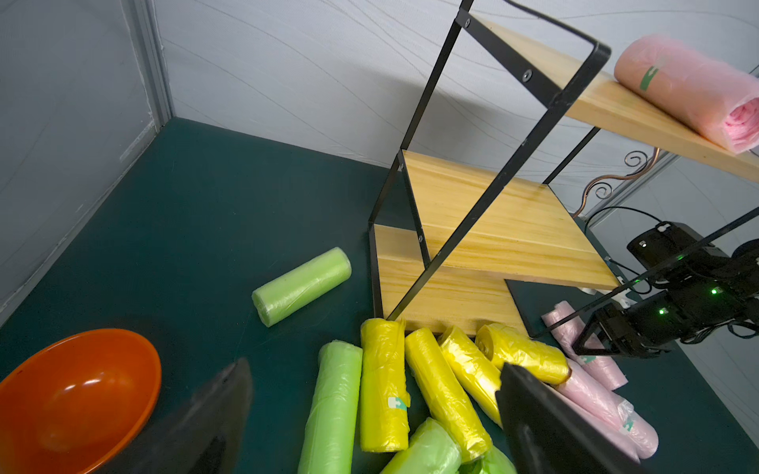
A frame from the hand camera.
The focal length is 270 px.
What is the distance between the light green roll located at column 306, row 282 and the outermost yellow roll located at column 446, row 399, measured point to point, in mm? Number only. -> 222
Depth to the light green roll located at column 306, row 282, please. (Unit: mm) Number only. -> 366
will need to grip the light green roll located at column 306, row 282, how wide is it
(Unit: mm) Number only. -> 48
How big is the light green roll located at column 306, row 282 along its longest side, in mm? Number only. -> 138
